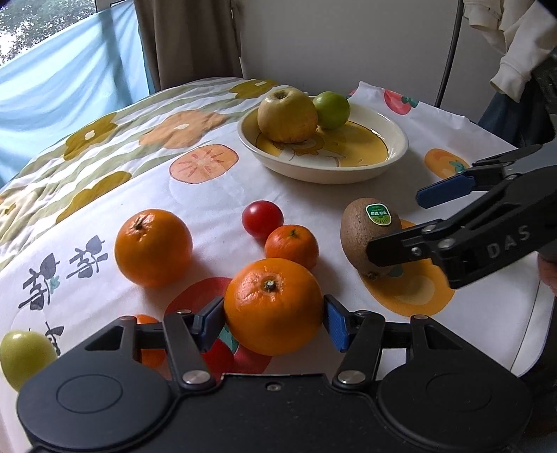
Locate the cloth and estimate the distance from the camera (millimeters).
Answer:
[208, 194], 260 millimeters

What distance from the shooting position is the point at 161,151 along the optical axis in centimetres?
68.2

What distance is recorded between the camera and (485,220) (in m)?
0.083

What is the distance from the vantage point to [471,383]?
0.151ft

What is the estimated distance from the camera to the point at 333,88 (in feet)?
3.294

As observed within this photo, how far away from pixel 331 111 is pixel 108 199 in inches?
11.72

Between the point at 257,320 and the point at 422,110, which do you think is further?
the point at 422,110

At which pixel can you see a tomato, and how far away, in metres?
[262, 218], 0.205 metres

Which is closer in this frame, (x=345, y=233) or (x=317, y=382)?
(x=317, y=382)

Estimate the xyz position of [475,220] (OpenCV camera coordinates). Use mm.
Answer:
(82, -4, 86)

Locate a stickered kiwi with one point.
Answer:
(366, 241)

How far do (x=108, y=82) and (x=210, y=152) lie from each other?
1.356 m

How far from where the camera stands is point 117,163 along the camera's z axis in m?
0.665

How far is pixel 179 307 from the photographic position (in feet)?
0.577

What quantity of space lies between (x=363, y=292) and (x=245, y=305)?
0.317ft

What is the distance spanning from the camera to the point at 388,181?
27.0 cm

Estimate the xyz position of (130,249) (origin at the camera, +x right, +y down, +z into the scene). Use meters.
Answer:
(-0.100, 0.014, 0.158)

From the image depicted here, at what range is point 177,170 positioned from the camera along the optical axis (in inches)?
11.67

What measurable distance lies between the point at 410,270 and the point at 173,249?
0.182 metres

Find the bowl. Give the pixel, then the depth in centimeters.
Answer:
[395, 158], 23.8 centimeters

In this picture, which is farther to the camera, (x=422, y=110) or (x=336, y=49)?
(x=336, y=49)

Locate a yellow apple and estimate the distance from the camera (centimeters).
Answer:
(287,115), 27.8 centimeters
